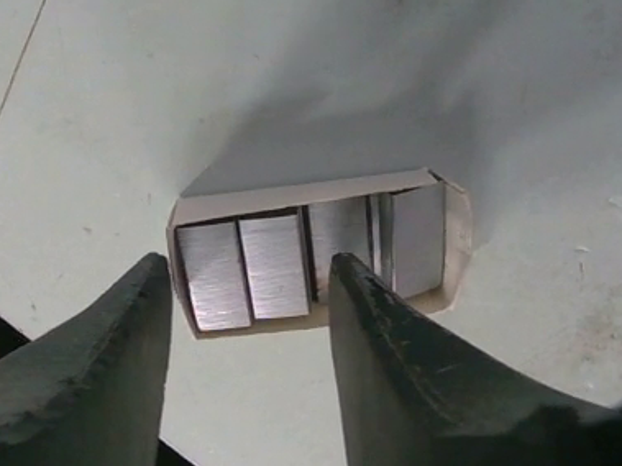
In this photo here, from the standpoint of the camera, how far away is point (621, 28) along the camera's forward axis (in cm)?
14.0

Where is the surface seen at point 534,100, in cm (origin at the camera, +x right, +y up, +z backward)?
(4.5, 2.7, -14.7)

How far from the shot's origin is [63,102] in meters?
0.141

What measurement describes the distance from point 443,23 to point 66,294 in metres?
0.104

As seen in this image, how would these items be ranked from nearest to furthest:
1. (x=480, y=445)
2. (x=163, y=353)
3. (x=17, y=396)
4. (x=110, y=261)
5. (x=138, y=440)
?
(x=480, y=445) → (x=17, y=396) → (x=138, y=440) → (x=163, y=353) → (x=110, y=261)

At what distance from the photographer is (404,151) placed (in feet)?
0.496

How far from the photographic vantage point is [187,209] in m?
0.146

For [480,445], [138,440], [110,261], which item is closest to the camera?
[480,445]

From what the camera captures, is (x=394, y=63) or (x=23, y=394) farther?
(x=394, y=63)

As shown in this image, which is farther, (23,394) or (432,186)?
(432,186)

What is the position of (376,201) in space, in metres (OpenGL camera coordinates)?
(0.013, 0.007, -0.145)

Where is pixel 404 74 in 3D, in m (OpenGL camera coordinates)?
(0.018, 0.032, -0.142)

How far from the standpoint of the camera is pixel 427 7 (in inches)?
5.34

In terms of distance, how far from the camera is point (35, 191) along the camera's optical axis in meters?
0.150

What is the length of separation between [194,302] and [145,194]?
26 millimetres

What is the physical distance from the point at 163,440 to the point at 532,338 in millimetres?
99

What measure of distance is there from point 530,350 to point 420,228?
5.5 centimetres

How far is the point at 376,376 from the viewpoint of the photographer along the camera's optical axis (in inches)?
3.55

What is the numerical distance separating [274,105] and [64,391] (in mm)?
82

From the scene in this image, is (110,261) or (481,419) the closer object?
(481,419)

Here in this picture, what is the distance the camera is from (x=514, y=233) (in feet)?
0.536

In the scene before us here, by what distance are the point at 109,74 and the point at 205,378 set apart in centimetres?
8.2

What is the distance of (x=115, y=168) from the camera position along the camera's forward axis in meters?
0.149
